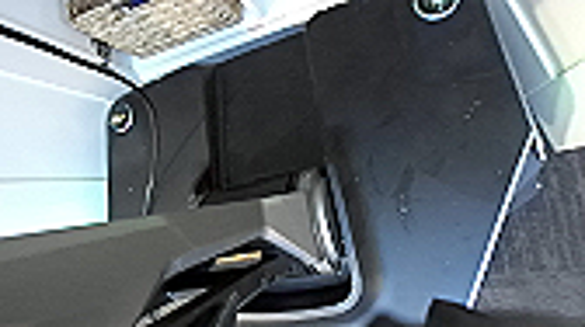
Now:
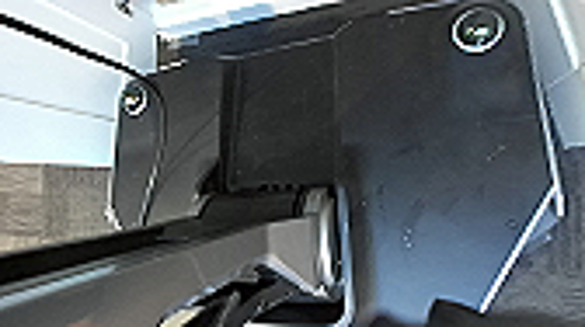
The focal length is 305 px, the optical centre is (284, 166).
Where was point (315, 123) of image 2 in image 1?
[298, 112]
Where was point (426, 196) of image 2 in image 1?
[414, 161]
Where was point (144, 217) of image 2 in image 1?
hidden
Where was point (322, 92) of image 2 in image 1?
[300, 82]
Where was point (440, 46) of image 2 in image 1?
[404, 18]
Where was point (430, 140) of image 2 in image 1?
[409, 108]
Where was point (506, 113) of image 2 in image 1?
[476, 70]
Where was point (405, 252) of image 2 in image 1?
[402, 218]
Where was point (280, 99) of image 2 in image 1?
[261, 95]
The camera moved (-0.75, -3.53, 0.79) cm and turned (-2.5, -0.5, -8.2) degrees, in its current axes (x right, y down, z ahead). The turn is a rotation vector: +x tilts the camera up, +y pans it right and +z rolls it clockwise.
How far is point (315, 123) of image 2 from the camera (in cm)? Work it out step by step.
In image 1: (298, 112)
Lens distortion: small
Without the rotation = (298, 112) rotated by (2.5, 0.5, 8.2) degrees = (309, 101)
Disparity in y = 101 - 123 = -22 px
Pixels from centre = 101 - 166 = -65 px
Depth = (focal length × move down - pixels from centre × move ahead) / disparity = (305 × (-3.53) - (-65) × 0.79) / (-22) = (-1076.65 - (-51.35)) / (-22) = -1025.3 / (-22) = 46.6 cm
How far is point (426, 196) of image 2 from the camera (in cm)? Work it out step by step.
In image 1: (414, 161)
Lens distortion: small
Without the rotation = (414, 161) rotated by (2.5, 0.5, 8.2) degrees = (418, 167)
Disparity in y = 167 - 196 = -29 px
Pixels from centre = 167 - 166 = 1 px
Depth = (focal length × move down - pixels from centre × move ahead) / disparity = (305 × (-3.53) - 1 × 0.79) / (-29) = (-1076.65 - 0.79) / (-29) = -1077.44 / (-29) = 37.2 cm
